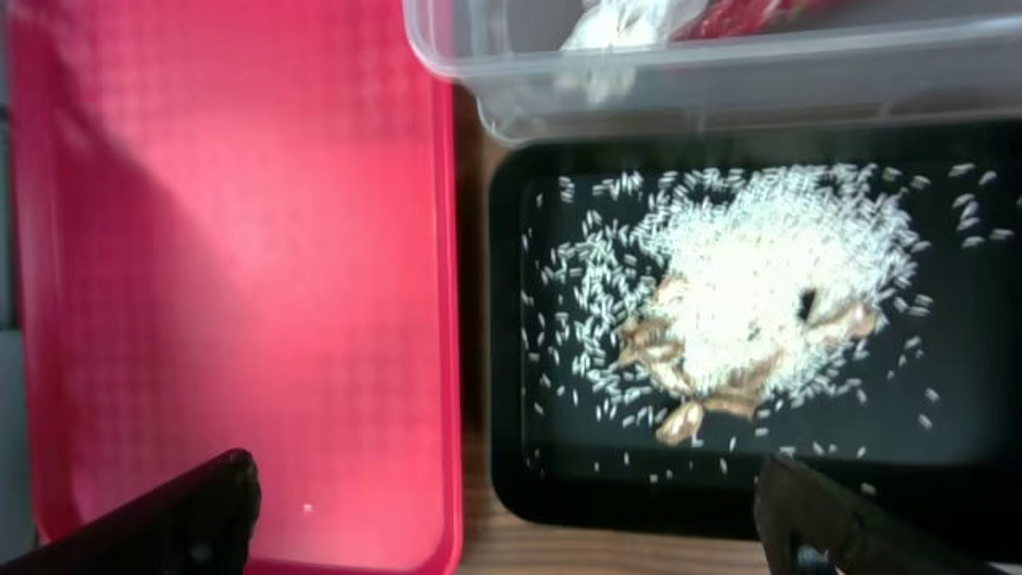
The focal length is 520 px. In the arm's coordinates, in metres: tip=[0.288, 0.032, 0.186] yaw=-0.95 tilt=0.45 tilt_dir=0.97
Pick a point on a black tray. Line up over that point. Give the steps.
Black tray: at (942, 471)
Going straight down, the gripper lands at: (564, 348)
Offset right in the image ~ 0.184 m
Offset up in the image ~ -0.055 m
Image right, in the arm's axes = (cos(yaw), sin(yaw)) = (cos(-0.95), sin(-0.95)) = (0.582, -0.813)
Image up, in the arm's axes = (-sin(yaw), cos(yaw)) = (0.813, 0.582)
Move = offset right * image right + offset up * image up = 0.184 * (0.582, -0.813) + (-0.055) * (0.813, 0.582) = (0.062, -0.182) m
Target = tip + move = (0.288, 0.032) + (0.062, -0.182) = (0.350, -0.150) m
Length of the move = sqrt(0.062**2 + (-0.182)**2) = 0.192 m
Lined up before the move (within 0.02 m)? 0.192 >= 0.02, so no
